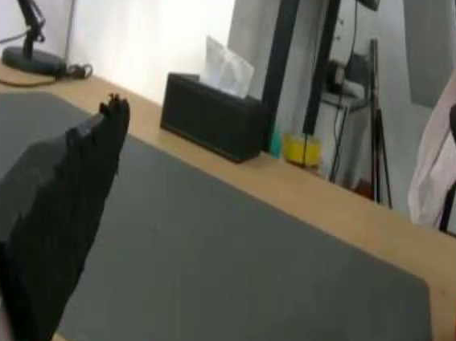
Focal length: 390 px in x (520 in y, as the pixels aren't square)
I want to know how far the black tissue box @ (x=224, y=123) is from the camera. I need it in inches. ~32 inches
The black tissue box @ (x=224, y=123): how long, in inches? ~9 inches
